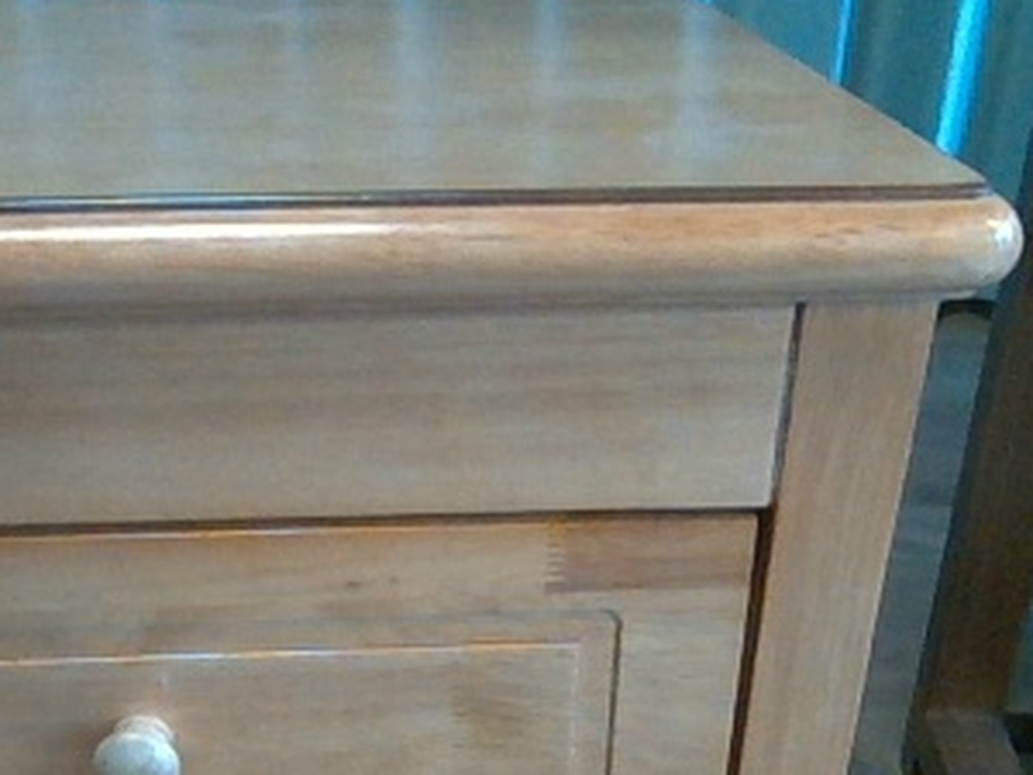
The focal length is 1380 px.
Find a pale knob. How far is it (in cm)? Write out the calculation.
Location: (136, 759)
Opposite edges: (94, 759), (180, 759)
Size in the image = 180 - 94 = 86 px
Real size ≈ 2.6 cm
Distance = focal length * real size / size in the image = 1380 * 2.6 / 86 = 41.7 cm
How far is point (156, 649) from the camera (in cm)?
41.3
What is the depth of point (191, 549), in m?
0.40
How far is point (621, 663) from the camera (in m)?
0.42
